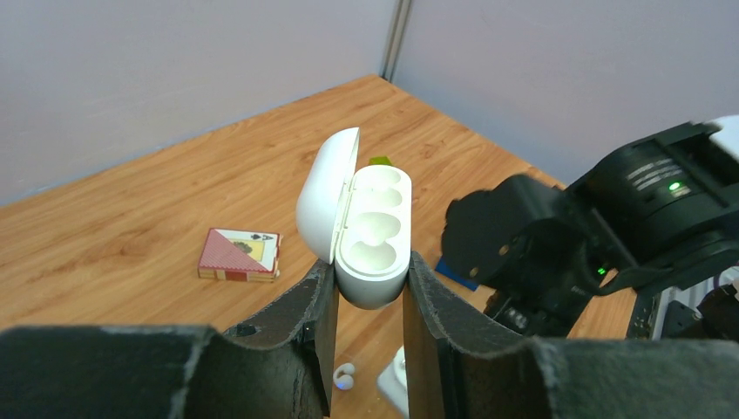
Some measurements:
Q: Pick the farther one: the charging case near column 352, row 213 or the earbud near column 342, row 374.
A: The earbud
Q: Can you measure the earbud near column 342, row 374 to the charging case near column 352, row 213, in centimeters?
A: Roughly 33.4 cm
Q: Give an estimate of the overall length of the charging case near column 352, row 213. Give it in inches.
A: Roughly 2.5 in
